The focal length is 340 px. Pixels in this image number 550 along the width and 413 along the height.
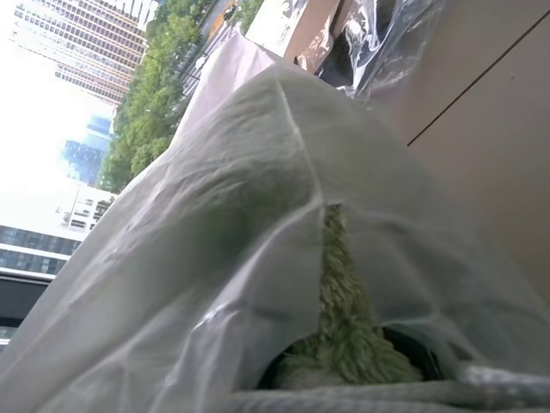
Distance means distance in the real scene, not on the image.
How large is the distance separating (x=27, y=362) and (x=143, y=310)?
3.4cm

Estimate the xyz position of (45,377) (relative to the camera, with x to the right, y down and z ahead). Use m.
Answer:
(-0.046, 0.035, 0.069)

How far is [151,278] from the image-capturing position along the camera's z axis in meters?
0.07

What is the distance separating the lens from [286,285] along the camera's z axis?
0.06 metres

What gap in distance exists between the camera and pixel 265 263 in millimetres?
62

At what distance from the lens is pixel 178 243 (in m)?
0.07

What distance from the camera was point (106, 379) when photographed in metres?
0.06

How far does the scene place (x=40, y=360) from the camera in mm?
73

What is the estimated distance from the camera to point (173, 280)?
0.07m

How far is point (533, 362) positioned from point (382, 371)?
0.05 meters

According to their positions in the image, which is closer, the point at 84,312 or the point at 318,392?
the point at 318,392

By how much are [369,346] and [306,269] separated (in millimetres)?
17

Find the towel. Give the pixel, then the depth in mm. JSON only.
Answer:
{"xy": [344, 345], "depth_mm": 58}

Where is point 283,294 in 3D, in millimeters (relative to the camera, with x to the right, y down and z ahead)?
(2, 16, 60)

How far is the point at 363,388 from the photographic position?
5.3 cm

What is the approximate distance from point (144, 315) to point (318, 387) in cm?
3.5
